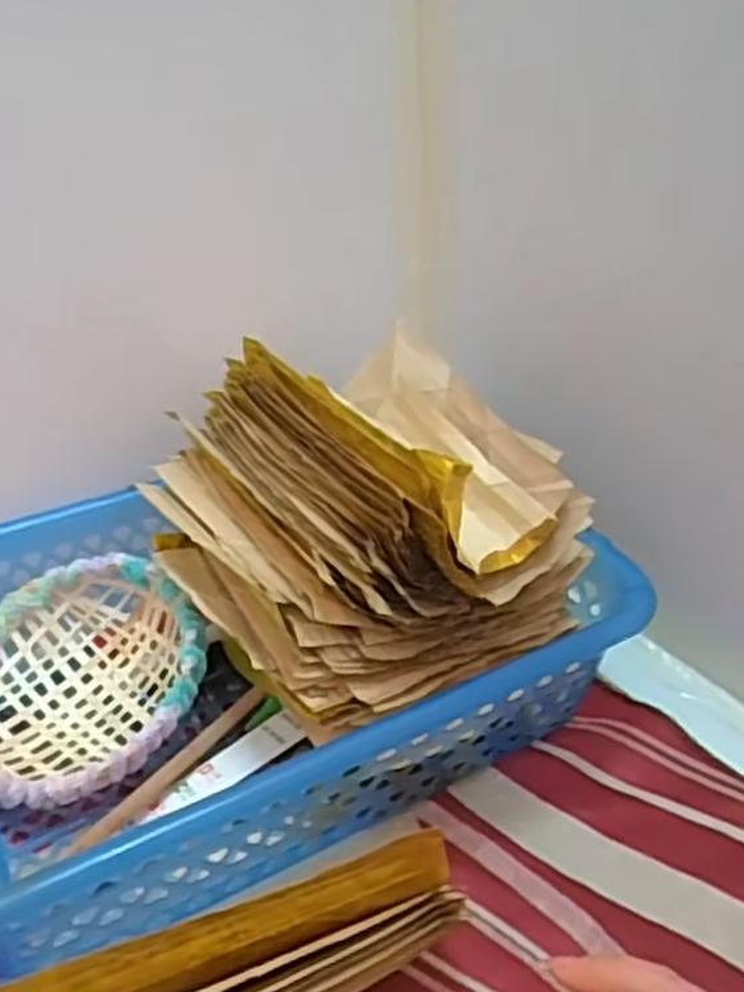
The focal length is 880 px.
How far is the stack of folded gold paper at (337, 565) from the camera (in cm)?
41.9
